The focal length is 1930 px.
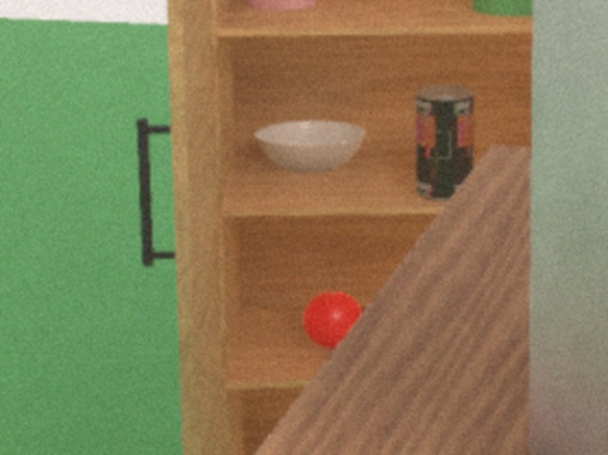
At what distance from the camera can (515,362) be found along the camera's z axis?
2.591 feet

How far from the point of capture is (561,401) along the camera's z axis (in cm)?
65.8

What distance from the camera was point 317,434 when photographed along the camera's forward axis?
0.72m

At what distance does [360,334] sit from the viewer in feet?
2.71

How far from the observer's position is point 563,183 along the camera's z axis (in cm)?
63.8
